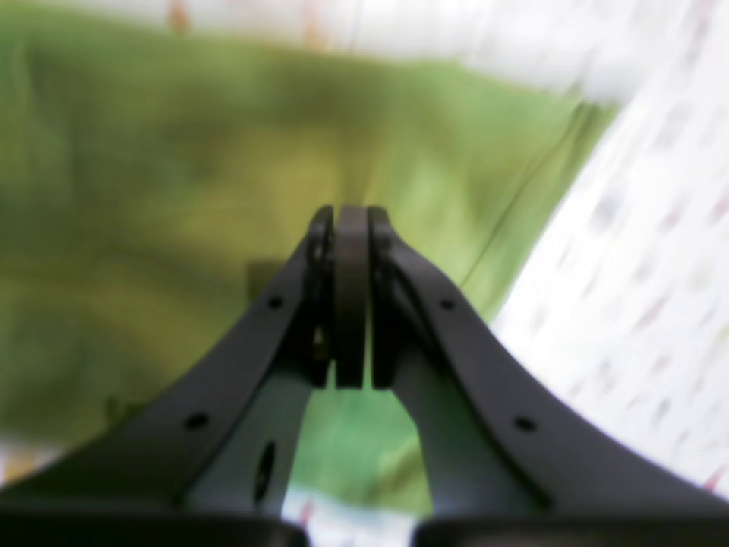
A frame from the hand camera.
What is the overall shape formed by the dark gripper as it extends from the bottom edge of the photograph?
Roughly triangular, narrowing upwards
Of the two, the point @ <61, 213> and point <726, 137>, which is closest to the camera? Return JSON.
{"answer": "point @ <61, 213>"}
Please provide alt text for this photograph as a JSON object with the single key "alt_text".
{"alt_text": "Blurred close-up of a black gripper above green material on a white, speckled surface"}
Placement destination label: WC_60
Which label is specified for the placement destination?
The specified placement destination label is WC_60.
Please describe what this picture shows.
A black gripper is positioned over a blurry piece of green material that lies on a white surface with small coloured marks.
